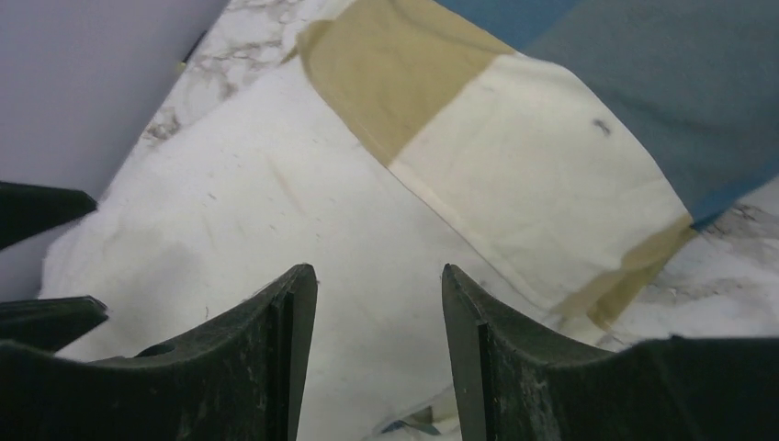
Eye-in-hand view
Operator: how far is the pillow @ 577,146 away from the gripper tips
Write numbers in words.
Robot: Twelve centimetres.
